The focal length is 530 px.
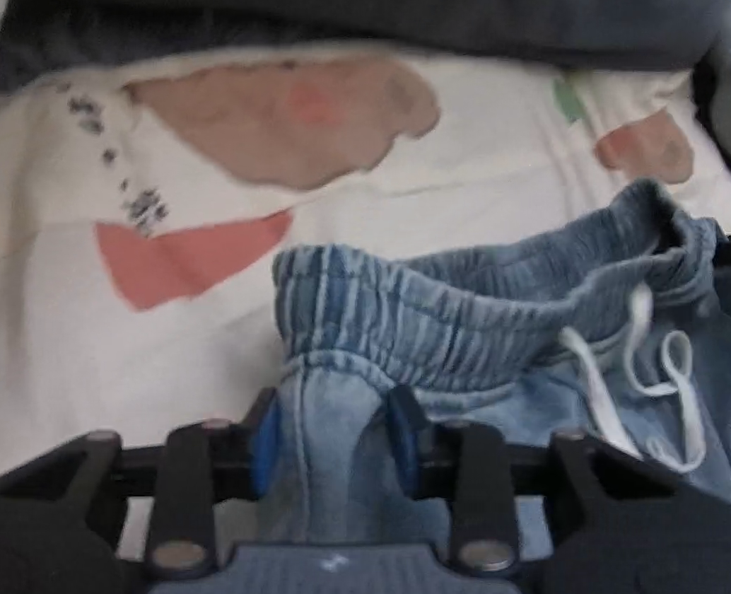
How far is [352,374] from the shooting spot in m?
0.145

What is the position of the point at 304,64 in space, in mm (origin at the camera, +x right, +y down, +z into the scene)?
(-38, -147, 308)

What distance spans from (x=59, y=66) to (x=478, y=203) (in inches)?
10.50

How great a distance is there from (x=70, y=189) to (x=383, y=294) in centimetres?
13.0

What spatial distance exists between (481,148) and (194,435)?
1.053ft

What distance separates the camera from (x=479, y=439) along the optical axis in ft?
0.317

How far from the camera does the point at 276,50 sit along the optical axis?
0.303 m

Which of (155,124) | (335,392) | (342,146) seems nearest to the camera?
(335,392)

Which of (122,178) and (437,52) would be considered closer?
(122,178)

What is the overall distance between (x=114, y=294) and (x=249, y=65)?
0.566 feet

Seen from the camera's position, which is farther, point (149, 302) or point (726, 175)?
point (726, 175)

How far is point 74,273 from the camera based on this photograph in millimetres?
170

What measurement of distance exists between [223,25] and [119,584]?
30.9cm

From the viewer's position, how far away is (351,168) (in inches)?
11.29

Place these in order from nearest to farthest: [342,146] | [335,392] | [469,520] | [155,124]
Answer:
1. [469,520]
2. [335,392]
3. [155,124]
4. [342,146]

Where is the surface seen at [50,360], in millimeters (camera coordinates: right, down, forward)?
(-106, 23, 154)

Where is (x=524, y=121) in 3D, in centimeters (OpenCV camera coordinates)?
(13.4, -14.5, 40.8)

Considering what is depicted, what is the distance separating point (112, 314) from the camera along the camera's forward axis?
175mm

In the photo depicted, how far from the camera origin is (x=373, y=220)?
0.916 feet

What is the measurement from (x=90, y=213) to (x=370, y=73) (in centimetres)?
22.5

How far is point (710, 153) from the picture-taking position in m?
0.496

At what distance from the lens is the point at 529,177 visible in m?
0.378

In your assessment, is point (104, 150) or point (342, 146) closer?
point (104, 150)
